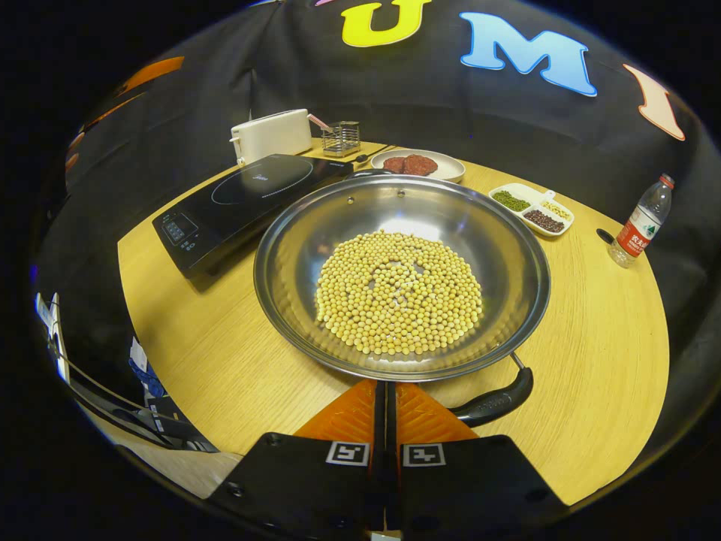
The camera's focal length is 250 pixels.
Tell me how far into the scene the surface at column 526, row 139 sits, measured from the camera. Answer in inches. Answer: 16.7 in
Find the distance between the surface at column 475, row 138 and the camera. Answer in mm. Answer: 514 mm
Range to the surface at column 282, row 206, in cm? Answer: 32.0 cm
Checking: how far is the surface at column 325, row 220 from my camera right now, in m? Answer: 0.266 m
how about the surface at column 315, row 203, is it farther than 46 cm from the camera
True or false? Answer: false
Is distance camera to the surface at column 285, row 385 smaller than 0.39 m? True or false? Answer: true
